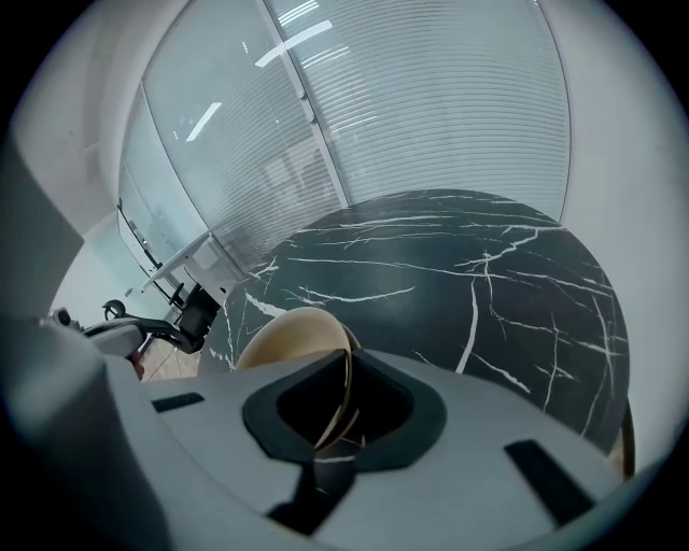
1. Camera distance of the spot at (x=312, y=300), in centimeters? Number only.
25.6
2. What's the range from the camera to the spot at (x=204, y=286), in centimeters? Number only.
80.6
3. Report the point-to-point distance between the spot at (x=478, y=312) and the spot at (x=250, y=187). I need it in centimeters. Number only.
103.3
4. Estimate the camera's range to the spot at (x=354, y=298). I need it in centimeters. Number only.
23.1
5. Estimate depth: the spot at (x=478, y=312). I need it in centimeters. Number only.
14.7
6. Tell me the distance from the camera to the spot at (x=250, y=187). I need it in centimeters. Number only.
75.0
